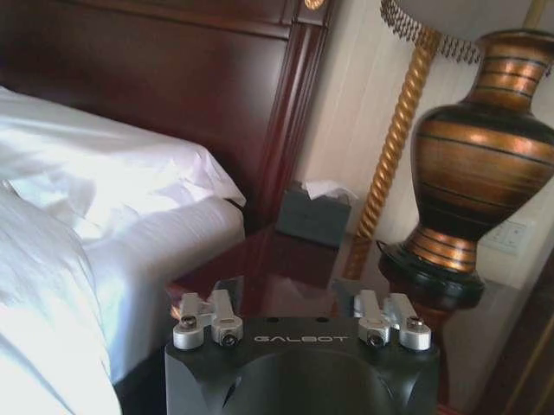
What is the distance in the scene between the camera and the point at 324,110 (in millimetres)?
861

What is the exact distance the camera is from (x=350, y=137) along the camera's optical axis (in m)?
0.856

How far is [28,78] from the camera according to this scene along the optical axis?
108.7 centimetres

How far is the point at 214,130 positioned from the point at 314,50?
0.328 metres

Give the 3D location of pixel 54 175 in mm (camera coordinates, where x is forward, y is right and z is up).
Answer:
(554, -359, 56)

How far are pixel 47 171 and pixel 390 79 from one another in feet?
2.424

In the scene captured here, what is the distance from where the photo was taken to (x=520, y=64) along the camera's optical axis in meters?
0.486

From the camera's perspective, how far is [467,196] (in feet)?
1.674

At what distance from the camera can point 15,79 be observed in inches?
43.44

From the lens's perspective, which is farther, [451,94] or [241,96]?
[241,96]

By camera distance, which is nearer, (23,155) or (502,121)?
(502,121)

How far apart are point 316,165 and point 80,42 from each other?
79.5 cm

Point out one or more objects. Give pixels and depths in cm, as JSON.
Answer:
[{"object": "bronze lamp", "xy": [476, 165], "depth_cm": 48.3}, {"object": "tissue box", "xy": [317, 214], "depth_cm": 70.4}, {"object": "dark headboard", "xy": [172, 77], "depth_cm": 92.6}]

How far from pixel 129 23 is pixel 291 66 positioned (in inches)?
19.78

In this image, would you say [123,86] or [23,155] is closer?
[23,155]

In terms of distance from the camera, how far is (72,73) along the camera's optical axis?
3.391 feet

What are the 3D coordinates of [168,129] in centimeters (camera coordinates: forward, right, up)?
(96.0, -29.7, 23.0)

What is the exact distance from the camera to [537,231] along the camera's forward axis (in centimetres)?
78.4
